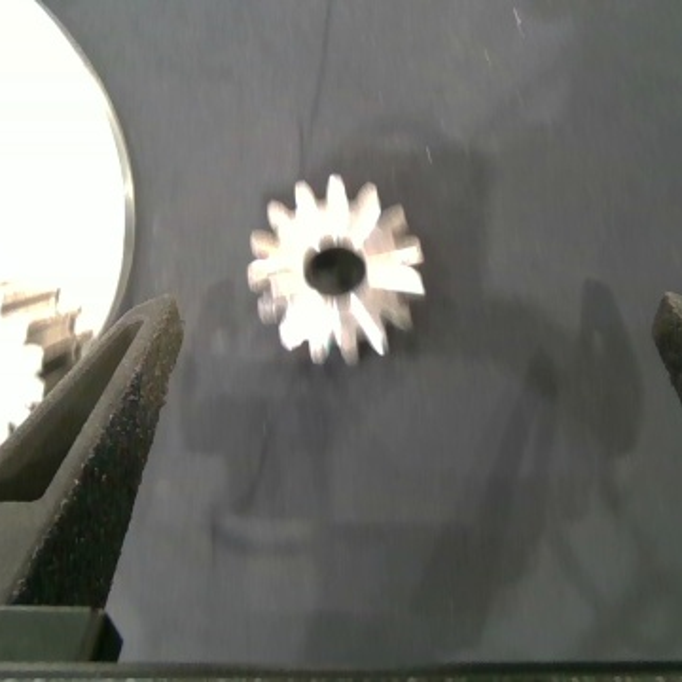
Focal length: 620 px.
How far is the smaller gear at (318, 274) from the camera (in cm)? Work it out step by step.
Real size ≈ 3.9 cm
Edge pixels: (262, 294), (417, 242)
Apparent size = sqrt((417 - 262)^2 + (294 - 242)^2) = 163 px
Distance from the camera = focal length * real size / apparent size = 620 * 3.9 / 163 = 14.8 cm
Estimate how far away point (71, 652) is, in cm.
6.0
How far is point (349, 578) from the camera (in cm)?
19.4
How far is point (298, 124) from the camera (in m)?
0.163
